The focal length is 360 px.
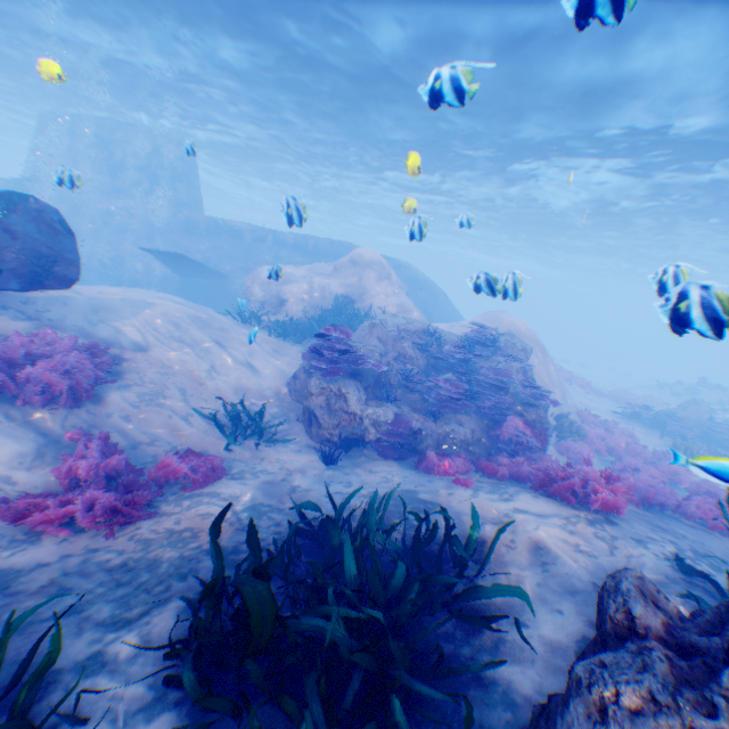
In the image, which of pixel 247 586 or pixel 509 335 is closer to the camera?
pixel 247 586

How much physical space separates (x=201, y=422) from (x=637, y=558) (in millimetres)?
8308

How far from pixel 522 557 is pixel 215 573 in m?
3.58

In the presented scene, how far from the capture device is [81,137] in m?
22.5

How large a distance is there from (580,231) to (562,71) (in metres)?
23.1

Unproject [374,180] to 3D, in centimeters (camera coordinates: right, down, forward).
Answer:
(79, -1502, 2977)

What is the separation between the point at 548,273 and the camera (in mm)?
61094

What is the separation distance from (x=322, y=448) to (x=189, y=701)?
5494 millimetres

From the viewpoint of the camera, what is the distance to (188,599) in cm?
322

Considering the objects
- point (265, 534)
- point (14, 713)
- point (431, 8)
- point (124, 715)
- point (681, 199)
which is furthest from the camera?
point (681, 199)

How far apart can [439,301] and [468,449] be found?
18379 mm

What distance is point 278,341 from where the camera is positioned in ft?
45.4

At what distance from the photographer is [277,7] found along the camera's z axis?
41.5 feet

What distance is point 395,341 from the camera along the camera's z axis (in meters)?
12.0

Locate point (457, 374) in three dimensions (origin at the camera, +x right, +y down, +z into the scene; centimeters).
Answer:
(294, 31, 1155)

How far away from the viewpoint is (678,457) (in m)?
3.05

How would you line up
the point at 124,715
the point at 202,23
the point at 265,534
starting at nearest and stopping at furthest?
the point at 124,715 → the point at 265,534 → the point at 202,23

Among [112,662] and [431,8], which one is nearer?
[112,662]

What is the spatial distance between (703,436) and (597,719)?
2038 centimetres

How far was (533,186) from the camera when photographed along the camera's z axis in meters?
24.1

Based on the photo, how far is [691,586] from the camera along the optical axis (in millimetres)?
4512

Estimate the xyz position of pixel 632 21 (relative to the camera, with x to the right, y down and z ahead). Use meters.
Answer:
(7.63, -9.77, 10.37)
